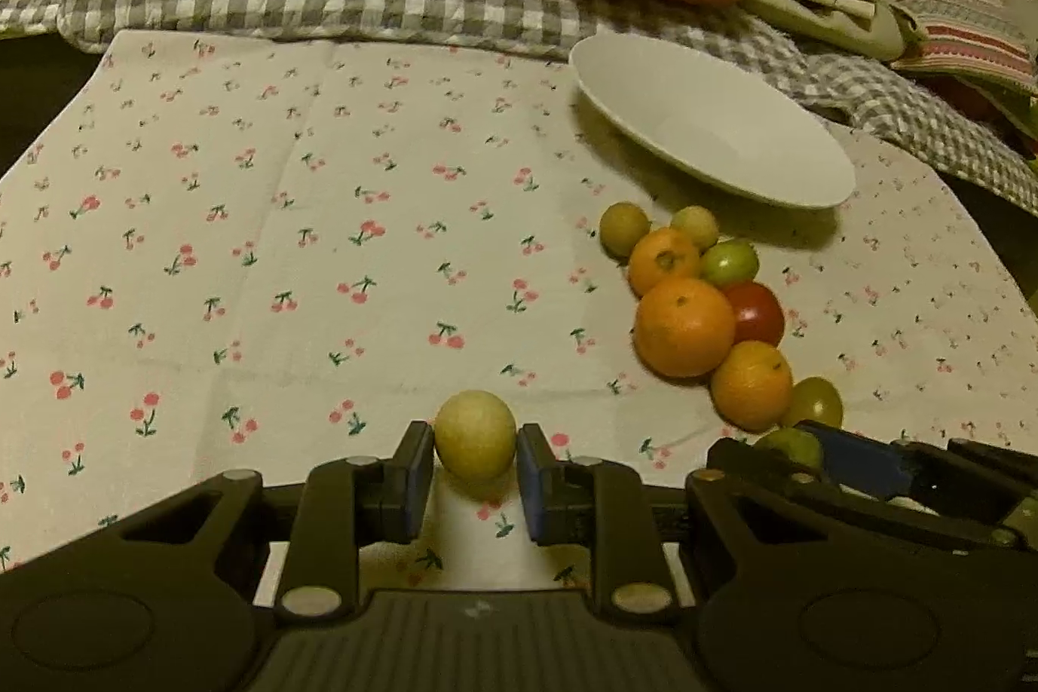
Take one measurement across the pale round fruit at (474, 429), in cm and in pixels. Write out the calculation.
Actual size: about 2.5 cm
Edges: (474, 390), (474, 482)
Size in the image = 482 - 390 = 92 px
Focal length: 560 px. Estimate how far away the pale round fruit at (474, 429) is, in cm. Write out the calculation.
Distance from the camera = focal length * actual size / size in the image = 560 * 2.5 / 92 = 15.2 cm
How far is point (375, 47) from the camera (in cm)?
37.5
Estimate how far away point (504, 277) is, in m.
0.25
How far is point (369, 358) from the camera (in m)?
0.21
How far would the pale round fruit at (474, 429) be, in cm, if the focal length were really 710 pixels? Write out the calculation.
Distance from the camera = focal length * actual size / size in the image = 710 * 2.5 / 92 = 19.3 cm
